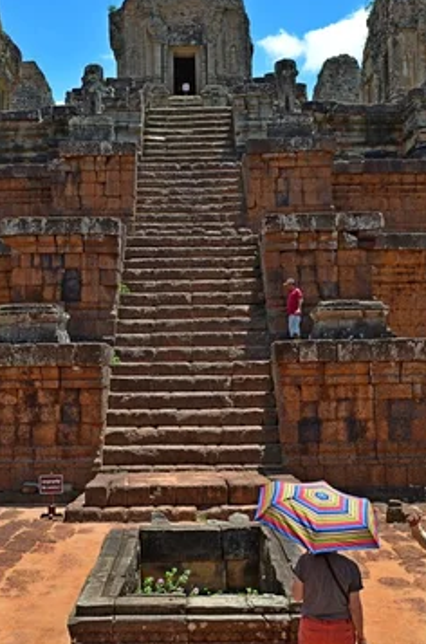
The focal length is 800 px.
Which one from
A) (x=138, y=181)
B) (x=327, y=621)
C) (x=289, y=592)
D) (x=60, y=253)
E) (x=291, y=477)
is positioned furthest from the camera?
(x=138, y=181)

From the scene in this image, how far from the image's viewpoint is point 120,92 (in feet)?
58.0

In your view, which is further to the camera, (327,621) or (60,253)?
(60,253)

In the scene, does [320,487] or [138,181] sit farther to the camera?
[138,181]

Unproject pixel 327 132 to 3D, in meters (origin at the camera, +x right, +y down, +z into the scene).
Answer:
(2.43, -4.04, 17.13)

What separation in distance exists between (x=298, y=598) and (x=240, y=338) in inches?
251

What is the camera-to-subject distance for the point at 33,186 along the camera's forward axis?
14276 millimetres

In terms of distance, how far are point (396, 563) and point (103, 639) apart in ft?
9.64

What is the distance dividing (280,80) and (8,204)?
7.40 meters

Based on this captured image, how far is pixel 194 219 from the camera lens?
12.7 m

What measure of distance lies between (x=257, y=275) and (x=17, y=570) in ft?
20.0

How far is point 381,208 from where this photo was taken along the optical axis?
14.3 m

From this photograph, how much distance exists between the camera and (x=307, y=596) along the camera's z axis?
3615 mm

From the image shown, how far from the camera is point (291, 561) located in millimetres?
4855

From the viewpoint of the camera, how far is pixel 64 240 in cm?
996

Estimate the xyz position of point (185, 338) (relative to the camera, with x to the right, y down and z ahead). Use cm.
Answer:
(-35, 20, 997)

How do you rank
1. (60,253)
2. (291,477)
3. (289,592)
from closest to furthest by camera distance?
(289,592) → (291,477) → (60,253)

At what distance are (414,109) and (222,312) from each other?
884 cm

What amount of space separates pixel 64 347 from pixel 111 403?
1.03 m

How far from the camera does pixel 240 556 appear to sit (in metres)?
5.43

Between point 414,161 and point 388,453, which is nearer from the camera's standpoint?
point 388,453

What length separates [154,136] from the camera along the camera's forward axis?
16476 millimetres

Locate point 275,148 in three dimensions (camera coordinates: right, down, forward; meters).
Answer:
(0.99, -2.76, 12.79)
